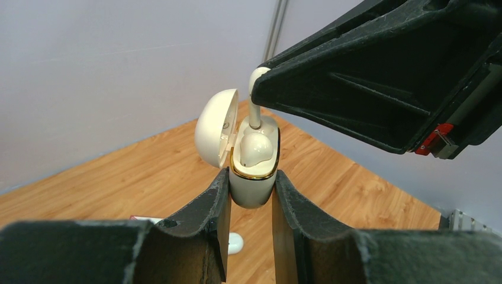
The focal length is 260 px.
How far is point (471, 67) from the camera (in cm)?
9.5
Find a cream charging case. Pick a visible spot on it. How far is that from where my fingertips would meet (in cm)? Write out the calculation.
Where the fingertips would meet: pixel (253, 174), depth ≈ 14.9 cm
Cream charging case: pixel (218, 139), depth ≈ 10.7 cm
Ahead = object depth − fingertip depth = 10.7 − 14.9 = -4.2 cm
Right of the fingertips ≈ -1.4 cm
Down from the fingertips ≈ -2.0 cm
Distance = √(ahead² + right² + down²) = √((-4.2)² + (-1.4)² + (-2.0)²) = 4.9 cm
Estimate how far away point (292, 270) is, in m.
0.07
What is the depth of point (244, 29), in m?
0.76
